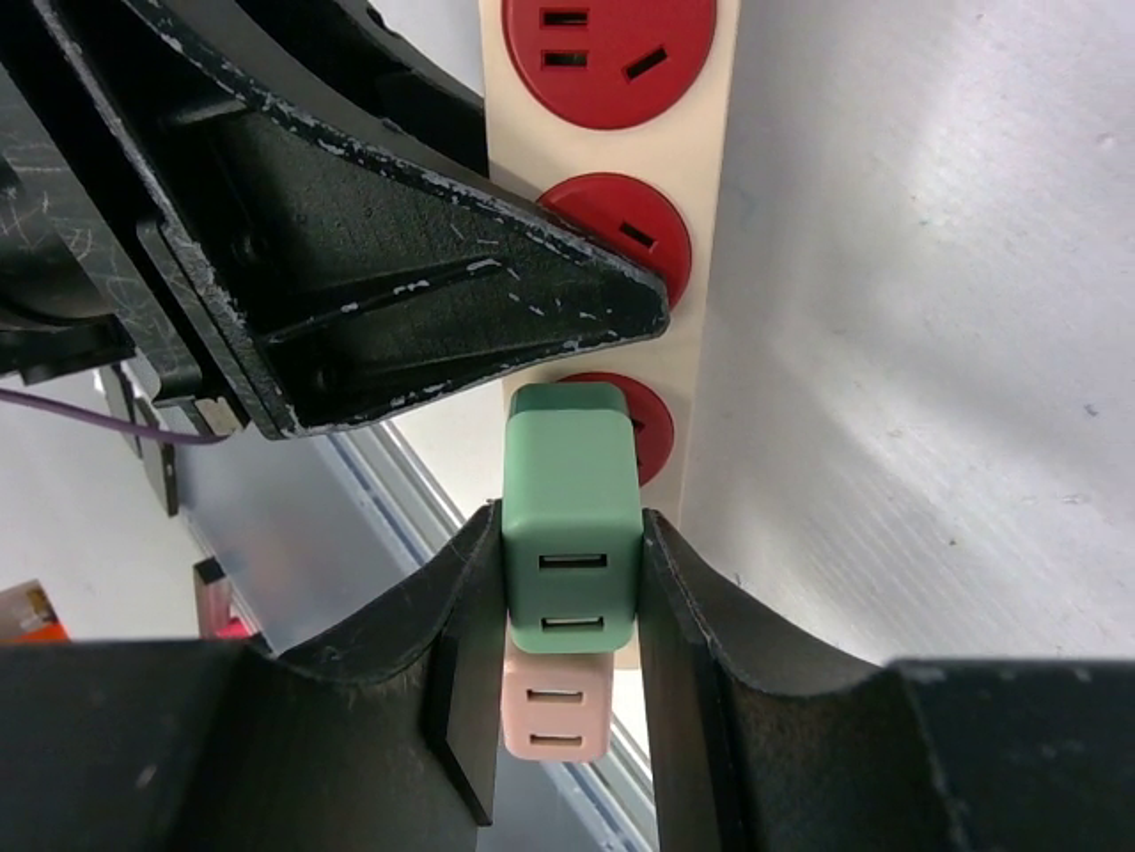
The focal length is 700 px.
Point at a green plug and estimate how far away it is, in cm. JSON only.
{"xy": [573, 504], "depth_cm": 12.7}
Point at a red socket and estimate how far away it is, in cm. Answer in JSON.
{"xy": [609, 63], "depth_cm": 12.3}
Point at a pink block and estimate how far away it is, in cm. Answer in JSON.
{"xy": [554, 693], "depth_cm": 16.1}
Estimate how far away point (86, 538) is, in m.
2.03
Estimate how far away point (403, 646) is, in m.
0.08
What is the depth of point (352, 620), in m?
0.09
